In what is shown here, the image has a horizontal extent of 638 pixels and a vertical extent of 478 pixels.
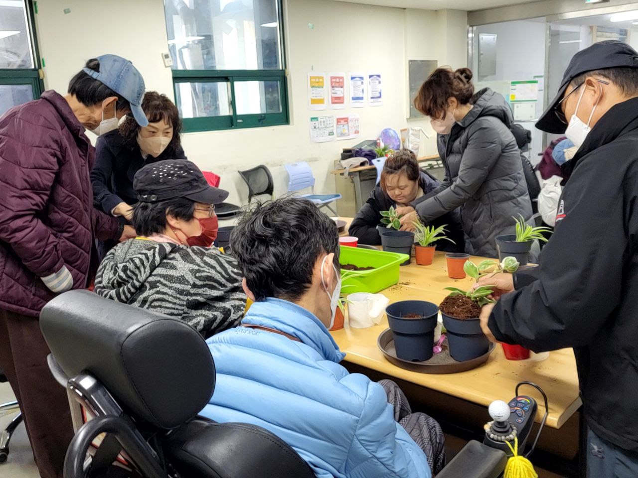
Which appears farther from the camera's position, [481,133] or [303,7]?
[303,7]

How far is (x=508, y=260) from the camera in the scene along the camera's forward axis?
5.60 ft

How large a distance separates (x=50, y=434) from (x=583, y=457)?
6.20 feet

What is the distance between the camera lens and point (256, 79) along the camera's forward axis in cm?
605

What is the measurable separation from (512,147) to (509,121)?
0.21 m

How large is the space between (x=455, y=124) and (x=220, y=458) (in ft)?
7.47

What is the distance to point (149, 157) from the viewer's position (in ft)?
9.02

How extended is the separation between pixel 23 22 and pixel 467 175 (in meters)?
3.87

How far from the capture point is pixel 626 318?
3.86ft

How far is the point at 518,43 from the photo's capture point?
7891 millimetres

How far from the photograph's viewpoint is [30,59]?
14.7ft

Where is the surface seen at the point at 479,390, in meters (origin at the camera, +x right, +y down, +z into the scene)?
(0.41, 0.39, 1.40)

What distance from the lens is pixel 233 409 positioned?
0.98m

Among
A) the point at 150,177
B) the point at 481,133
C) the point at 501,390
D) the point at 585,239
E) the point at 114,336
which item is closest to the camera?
the point at 114,336

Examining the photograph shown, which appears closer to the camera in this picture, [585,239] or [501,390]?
[585,239]

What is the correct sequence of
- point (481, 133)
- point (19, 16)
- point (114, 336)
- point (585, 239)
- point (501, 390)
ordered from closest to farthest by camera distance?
point (114, 336)
point (585, 239)
point (501, 390)
point (481, 133)
point (19, 16)

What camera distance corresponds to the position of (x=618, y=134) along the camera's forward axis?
1.17 meters

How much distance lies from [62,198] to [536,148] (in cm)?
723

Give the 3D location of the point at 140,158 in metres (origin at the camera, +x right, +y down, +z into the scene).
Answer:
(-0.89, -0.40, 2.74)

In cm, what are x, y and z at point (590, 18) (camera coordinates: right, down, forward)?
(350, -284, 705)

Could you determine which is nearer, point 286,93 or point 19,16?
point 19,16

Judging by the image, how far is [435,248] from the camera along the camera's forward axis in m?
2.86

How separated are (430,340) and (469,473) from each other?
468mm
